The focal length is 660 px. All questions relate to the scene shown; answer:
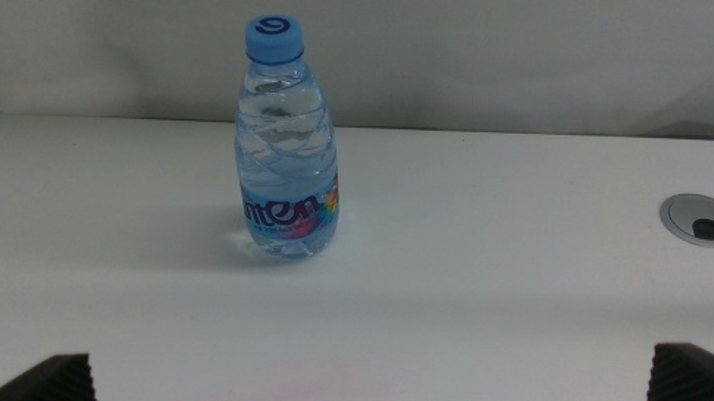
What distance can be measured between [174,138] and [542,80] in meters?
0.319

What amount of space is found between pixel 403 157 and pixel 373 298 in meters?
0.151

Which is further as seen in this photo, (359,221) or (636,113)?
(636,113)

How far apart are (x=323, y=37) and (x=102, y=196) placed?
0.218 m

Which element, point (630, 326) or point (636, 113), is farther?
point (636, 113)

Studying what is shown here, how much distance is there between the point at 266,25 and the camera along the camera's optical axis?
1.212ft

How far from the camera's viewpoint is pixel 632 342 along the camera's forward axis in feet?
1.339

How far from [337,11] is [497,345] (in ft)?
0.951

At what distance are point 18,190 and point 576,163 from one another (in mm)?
443

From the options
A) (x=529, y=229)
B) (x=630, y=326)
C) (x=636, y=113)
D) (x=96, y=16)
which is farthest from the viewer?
(x=636, y=113)

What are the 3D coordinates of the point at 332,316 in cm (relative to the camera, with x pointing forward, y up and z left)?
(42.2, -7.4, 1.6)

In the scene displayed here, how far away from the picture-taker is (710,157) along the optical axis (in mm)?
546

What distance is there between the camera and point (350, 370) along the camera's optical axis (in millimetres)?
393

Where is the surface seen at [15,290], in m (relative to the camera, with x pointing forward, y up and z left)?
(0.443, -0.060, 0.230)

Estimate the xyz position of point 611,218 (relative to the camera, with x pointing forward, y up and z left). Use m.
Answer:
(0.491, -0.013, -0.186)

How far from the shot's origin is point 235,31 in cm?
54.7

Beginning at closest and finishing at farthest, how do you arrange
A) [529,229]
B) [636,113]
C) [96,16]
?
[529,229], [96,16], [636,113]

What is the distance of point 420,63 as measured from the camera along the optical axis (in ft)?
1.852

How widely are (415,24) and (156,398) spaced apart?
1.127ft

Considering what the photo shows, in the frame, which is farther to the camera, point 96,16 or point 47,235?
point 96,16

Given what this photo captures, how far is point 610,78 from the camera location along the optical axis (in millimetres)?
573

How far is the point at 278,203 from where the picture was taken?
1.384 ft

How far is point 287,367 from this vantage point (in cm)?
39.5
